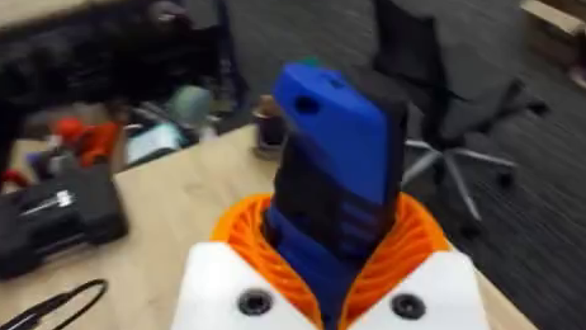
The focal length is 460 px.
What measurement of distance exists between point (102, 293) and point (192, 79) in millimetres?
1972

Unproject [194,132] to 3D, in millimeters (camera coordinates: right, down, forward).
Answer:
(-269, -89, 1298)

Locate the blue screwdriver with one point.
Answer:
[330, 193]

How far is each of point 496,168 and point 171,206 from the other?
188.7cm

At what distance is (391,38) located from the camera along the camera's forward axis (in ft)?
5.71

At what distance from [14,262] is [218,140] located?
0.49 meters

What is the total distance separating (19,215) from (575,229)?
6.898ft

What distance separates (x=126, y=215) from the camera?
0.92m

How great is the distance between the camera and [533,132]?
255.7cm

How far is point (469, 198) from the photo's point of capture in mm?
2030

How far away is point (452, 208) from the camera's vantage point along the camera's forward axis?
2.11 m

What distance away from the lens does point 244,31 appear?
363.7cm

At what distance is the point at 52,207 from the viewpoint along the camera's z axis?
2.902ft

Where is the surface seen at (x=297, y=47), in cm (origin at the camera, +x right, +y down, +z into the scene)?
(3.5, -83.8, 334.6)

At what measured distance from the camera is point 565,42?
303.0 cm

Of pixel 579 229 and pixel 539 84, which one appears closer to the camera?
pixel 579 229

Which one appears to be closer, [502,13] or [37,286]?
[37,286]

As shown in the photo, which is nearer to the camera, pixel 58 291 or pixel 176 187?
pixel 58 291
